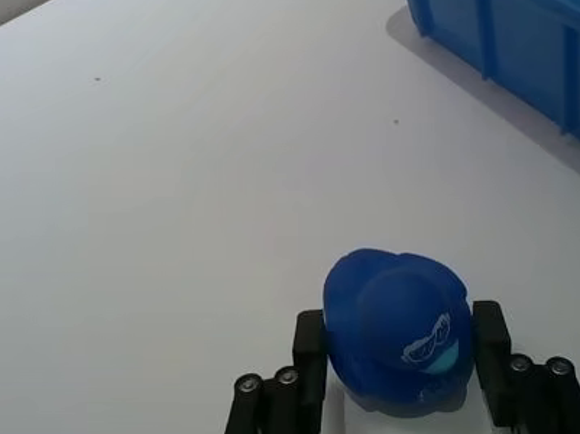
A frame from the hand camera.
How wide do my fingers need to spread to hold the blue toy at (395, 330) in metres? Round it.
about 0.04 meters
The blue toy at (395, 330) is how far from the camera in metres? Round it.
about 0.14 meters
From where this photo was taken, how far away is the box at (563, 68) in metres? Round it.
about 0.19 meters
Now find how far the box at (563, 68) is from the blue toy at (395, 330). [metres] Round it.
about 0.10 meters
